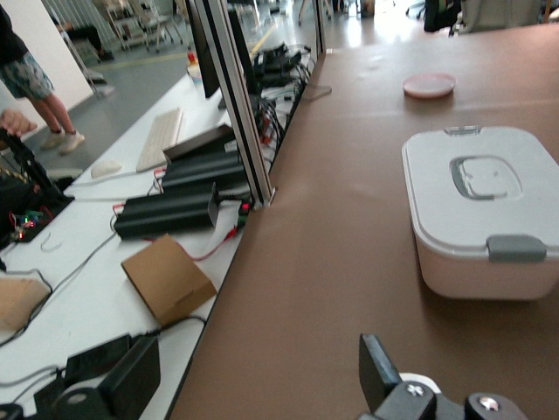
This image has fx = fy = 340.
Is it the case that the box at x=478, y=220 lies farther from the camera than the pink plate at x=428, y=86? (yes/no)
No.
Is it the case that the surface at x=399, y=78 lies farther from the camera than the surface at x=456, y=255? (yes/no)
Yes.
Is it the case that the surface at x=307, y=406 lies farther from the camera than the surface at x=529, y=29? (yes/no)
No.
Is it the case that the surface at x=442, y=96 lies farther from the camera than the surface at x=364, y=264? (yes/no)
Yes.
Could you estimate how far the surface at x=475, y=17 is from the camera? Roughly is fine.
2214 mm.
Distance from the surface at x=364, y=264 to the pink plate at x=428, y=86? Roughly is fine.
827 mm.
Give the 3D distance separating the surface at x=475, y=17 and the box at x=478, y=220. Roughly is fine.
2376 mm.
